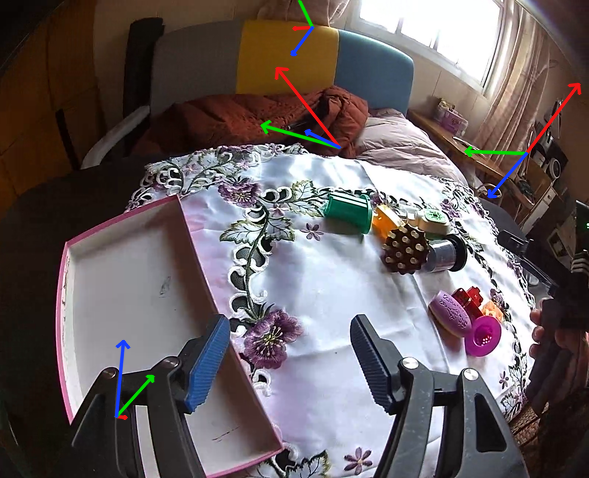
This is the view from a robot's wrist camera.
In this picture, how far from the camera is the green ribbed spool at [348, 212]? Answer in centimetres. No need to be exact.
approximately 29 cm

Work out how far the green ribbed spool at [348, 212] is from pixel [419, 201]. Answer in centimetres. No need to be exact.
approximately 21 cm

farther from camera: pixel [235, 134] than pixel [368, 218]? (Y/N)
Y

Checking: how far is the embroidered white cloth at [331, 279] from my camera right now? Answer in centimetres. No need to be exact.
approximately 25 cm

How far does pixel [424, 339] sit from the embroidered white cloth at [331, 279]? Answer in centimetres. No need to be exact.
approximately 13 cm

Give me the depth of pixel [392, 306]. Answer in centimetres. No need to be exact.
approximately 24 cm

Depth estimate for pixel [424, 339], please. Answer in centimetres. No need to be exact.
approximately 22 cm

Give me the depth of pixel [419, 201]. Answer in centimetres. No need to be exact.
approximately 39 cm

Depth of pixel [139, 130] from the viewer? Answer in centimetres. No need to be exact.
approximately 70 cm

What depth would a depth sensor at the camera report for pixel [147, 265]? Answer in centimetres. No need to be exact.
approximately 23 cm

